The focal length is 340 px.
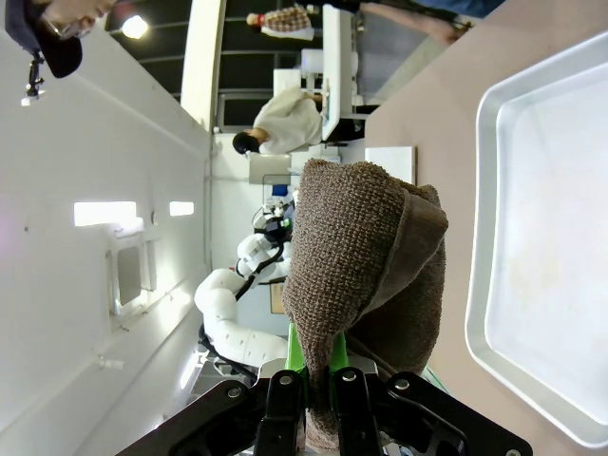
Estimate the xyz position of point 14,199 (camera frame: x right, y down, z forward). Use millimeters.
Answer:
(-1565, -192, 1405)

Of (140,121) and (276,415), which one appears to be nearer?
(276,415)

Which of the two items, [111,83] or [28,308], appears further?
[111,83]

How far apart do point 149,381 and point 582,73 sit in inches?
148.39

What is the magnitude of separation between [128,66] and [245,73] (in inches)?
108.90

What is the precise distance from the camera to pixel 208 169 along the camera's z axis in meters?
5.259

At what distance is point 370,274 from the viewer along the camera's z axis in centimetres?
11.6

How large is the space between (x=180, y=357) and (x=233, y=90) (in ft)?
13.275

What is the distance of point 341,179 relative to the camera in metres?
0.120

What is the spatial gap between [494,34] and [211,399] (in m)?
0.520

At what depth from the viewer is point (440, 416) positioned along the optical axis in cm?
8.7

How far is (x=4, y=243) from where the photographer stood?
131.9 centimetres

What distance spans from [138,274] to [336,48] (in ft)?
8.653

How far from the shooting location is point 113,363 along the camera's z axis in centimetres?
236.1

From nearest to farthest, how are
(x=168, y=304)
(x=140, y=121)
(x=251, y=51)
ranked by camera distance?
(x=140, y=121)
(x=168, y=304)
(x=251, y=51)

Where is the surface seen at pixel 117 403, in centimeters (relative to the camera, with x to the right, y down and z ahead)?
(-155.8, 141.1, 236.9)

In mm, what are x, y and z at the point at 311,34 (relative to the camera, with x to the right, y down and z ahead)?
(113, -3102, 4788)

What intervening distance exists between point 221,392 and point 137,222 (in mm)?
3360

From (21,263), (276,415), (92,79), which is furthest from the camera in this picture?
(92,79)

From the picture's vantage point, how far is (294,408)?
9.6 centimetres

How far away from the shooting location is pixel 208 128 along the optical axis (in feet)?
16.707

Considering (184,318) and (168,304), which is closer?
(168,304)

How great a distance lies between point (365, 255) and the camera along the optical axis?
0.116 metres
